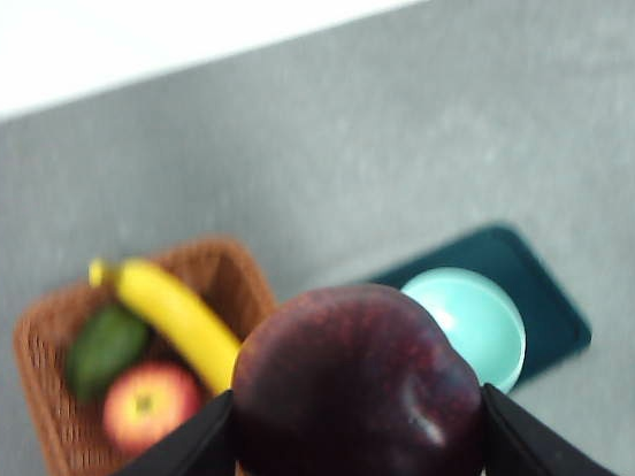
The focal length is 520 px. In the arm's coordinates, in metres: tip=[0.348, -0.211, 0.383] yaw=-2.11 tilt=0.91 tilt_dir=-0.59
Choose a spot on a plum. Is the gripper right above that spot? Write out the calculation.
Plum: pixel (356, 461)
Where the gripper would land: (366, 402)
Gap right in the picture ≈ -0.004 m
Gap up in the picture ≈ -0.019 m
Picture right, in the arm's axes = (cos(yaw), sin(yaw)) = (cos(-2.11), sin(-2.11)) = (-0.513, -0.858)
Picture up, in the arm's axes = (-sin(yaw), cos(yaw)) = (0.858, -0.513)
Move = gap right × picture right + gap up × picture up = -0.004 × (-0.513, -0.858) + (-0.019) × (0.858, -0.513) = (-0.014, 0.013) m
New position = tip + move = (0.348, -0.211) + (-0.014, 0.013) = (0.334, -0.198) m
Distance to move = √((-0.014)² + 0.013²) = 0.019 m
Lined up (within 0.02 m)? 0.019 < 0.02, so yes
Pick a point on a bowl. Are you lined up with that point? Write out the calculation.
Bowl: pixel (473, 321)
Where the gripper would land: (366, 402)
Gap right in the picture ≈ 0.125 m
Gap up in the picture ≈ 0.183 m
Picture right, in the arm's axes = (cos(yaw), sin(yaw)) = (cos(-2.11), sin(-2.11)) = (-0.513, -0.858)
Picture up, in the arm's axes = (-sin(yaw), cos(yaw)) = (0.858, -0.513)
Move = gap right × picture right + gap up × picture up = 0.125 × (-0.513, -0.858) + 0.183 × (0.858, -0.513) = (0.093, -0.201) m
New position = tip + move = (0.348, -0.211) + (0.093, -0.201) = (0.441, -0.412) m
Distance to move = √(0.093² + (-0.201)²) = 0.221 m
Lined up (within 0.02 m)? 0.221 ≥ 0.02, so no
